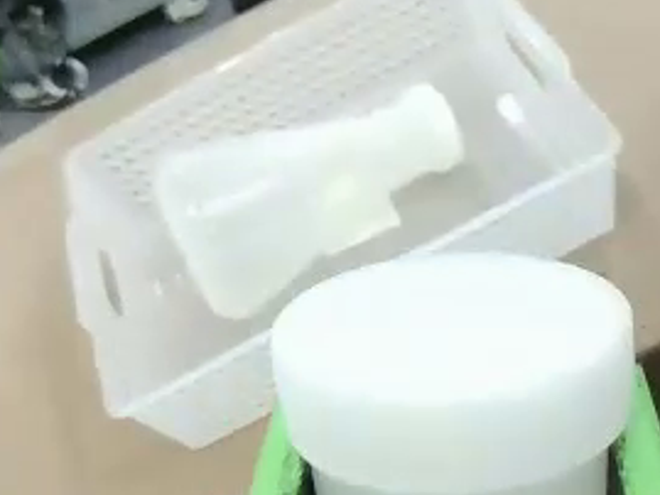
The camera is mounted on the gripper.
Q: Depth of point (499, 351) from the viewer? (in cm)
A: 11.9 centimeters.
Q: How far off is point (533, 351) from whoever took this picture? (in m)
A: 0.117 meters.
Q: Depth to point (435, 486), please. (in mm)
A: 116 millimeters.
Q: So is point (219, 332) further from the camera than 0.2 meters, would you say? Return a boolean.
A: True
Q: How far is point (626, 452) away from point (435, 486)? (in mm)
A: 31 millimeters.
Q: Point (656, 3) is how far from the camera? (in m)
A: 0.547 meters.
